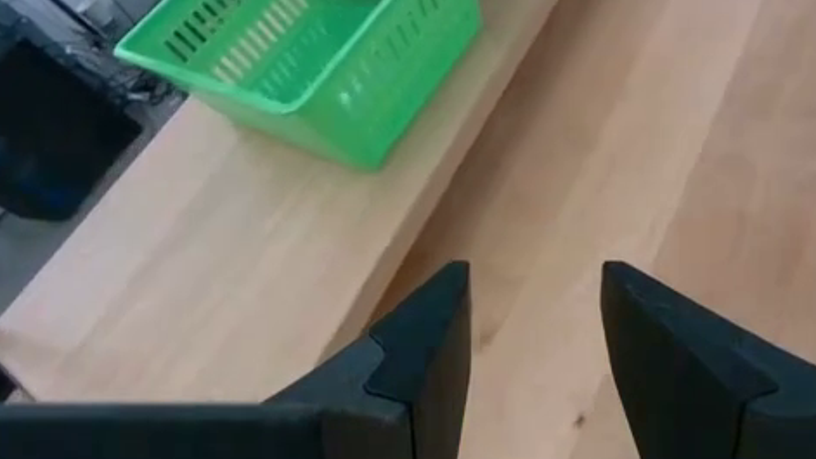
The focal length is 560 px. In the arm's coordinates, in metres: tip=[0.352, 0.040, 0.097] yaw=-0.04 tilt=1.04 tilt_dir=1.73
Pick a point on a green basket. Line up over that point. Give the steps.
Green basket: at (316, 33)
Where the gripper would land: (619, 435)
Gap right in the image ~ -0.133 m
Gap up in the image ~ 0.219 m
Image right, in the arm's axes = (cos(yaw), sin(yaw)) = (cos(-0.04), sin(-0.04)) = (0.999, -0.040)
Image up, in the arm's axes = (-sin(yaw), cos(yaw)) = (0.040, 0.999)
Move = gap right * image right + gap up * image up = -0.133 * (0.999, -0.040) + 0.219 * (0.040, 0.999) = (-0.124, 0.224) m
Goal = tip + move = (0.352, 0.040) + (-0.124, 0.224) = (0.228, 0.264) m
Distance to move = sqrt((-0.124)**2 + 0.224**2) = 0.256 m
Already lined up (within 0.02 m)? 0.256 >= 0.02, so no
